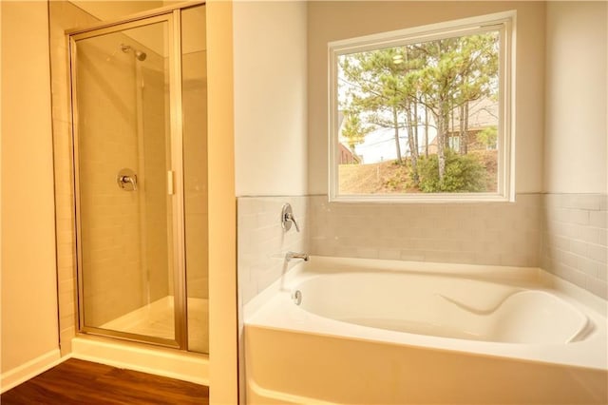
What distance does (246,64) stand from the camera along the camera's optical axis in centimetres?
130

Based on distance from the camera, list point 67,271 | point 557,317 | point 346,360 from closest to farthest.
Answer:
point 346,360, point 557,317, point 67,271

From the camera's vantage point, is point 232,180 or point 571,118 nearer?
point 232,180

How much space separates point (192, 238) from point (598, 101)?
2.20 m

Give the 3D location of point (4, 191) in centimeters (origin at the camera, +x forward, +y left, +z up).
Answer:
(144, 154, 6)

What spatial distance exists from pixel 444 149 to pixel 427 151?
0.38 feet

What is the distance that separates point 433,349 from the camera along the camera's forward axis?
1.04 metres

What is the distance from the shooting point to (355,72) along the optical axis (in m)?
2.24

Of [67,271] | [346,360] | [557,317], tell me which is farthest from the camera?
[67,271]

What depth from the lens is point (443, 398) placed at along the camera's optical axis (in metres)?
1.02

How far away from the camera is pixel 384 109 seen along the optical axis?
2197mm

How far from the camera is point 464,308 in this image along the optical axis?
1.80m

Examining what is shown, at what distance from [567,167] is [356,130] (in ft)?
4.29

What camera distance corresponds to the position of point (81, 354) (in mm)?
1743

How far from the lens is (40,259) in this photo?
1620 millimetres

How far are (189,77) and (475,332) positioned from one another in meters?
2.35

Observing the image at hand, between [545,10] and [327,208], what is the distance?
187cm

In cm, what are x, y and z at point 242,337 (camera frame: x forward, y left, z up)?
(124, 27, -60)

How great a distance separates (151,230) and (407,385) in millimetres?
1888

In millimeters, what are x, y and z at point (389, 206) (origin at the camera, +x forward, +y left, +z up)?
(2092, -633, -32)

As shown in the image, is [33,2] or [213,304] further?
[33,2]

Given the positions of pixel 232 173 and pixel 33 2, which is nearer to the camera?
pixel 232 173

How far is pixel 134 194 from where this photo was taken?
2.12 metres
